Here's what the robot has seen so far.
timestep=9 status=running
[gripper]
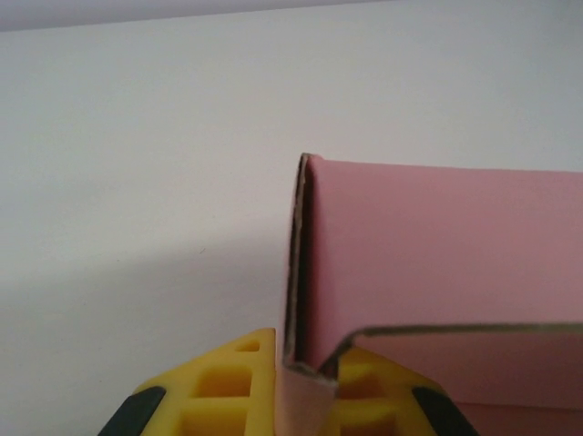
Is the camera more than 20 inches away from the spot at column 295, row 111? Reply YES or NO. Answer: NO.
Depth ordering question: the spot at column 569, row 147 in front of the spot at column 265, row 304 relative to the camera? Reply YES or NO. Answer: NO.
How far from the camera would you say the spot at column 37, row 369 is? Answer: Approximately 5.0 inches.
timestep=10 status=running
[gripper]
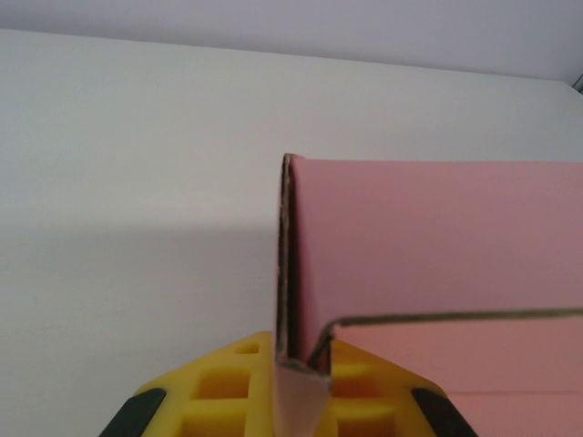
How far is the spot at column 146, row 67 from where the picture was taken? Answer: Approximately 15.1 inches.
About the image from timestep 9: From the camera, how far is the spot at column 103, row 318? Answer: Approximately 5.6 inches.
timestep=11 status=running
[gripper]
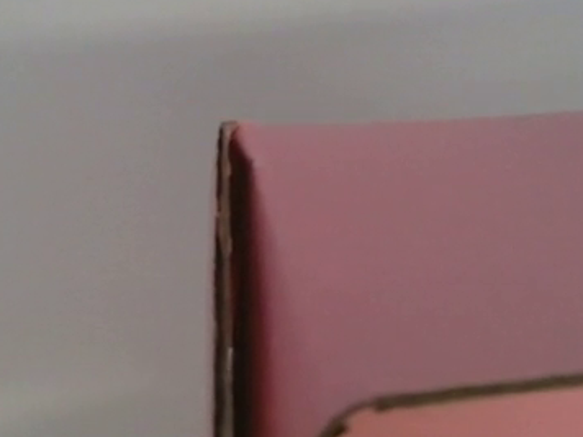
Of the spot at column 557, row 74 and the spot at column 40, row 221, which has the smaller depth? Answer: The spot at column 40, row 221.
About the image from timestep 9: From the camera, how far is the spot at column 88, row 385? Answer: Approximately 4.9 inches.
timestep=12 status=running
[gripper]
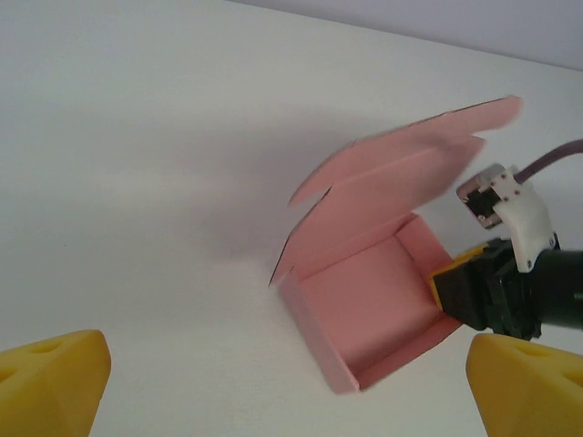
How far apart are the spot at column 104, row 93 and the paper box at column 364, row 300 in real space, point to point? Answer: Approximately 12.9 inches.
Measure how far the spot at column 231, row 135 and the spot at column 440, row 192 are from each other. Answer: Approximately 8.5 inches.
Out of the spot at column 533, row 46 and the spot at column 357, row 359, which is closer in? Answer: The spot at column 357, row 359.
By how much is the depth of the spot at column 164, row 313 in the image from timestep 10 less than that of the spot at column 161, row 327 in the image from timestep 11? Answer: 1.4 inches.
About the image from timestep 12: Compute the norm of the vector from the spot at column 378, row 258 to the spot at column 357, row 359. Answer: Approximately 4.0 inches.
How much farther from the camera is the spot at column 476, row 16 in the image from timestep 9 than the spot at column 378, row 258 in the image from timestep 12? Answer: 2.7 inches.
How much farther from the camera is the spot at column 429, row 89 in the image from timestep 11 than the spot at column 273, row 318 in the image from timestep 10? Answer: 3.2 inches.
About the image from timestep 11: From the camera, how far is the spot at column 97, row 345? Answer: Approximately 9.4 inches.
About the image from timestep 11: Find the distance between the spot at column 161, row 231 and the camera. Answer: Approximately 10.2 inches.
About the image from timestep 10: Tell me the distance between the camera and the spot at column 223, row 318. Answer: Approximately 8.5 inches.
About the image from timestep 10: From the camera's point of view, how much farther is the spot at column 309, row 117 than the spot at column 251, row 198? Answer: Approximately 3.8 inches.
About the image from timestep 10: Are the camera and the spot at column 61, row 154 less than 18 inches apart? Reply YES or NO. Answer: YES.
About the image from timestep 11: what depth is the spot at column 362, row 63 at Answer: Approximately 11.8 inches.
